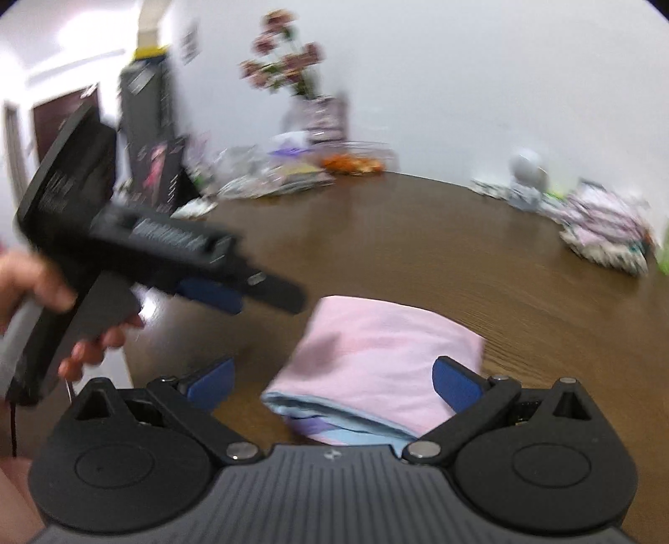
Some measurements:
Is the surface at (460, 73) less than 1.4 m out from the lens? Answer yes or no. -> Yes
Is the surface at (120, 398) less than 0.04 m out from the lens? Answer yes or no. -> No
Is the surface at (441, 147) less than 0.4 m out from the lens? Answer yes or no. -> No
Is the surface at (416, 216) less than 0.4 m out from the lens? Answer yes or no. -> No
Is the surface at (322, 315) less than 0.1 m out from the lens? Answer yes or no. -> No
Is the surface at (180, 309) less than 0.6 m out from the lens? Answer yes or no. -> Yes
